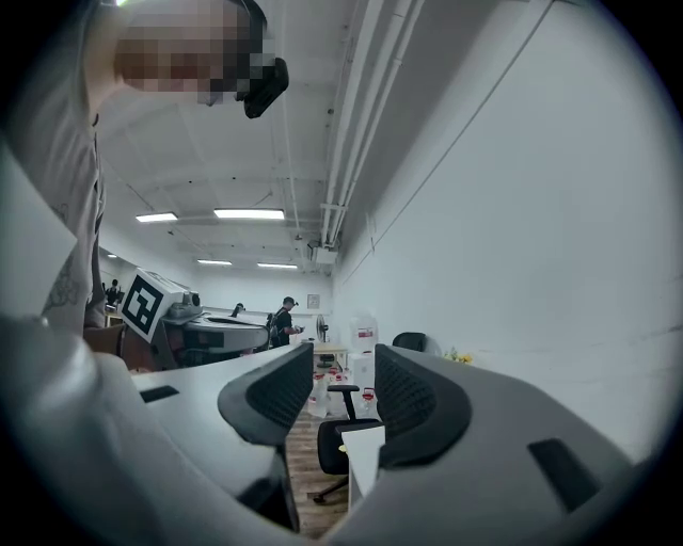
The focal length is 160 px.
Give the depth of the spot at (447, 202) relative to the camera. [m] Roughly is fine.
0.8 m.

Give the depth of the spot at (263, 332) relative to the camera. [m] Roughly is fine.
0.2 m.

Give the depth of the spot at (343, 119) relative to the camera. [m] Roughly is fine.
1.0 m.

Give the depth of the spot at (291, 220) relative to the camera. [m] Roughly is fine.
3.5 m.

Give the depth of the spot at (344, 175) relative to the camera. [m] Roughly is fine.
1.7 m.

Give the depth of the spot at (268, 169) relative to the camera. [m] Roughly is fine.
2.3 m.

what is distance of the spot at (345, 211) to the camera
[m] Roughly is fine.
2.2 m.

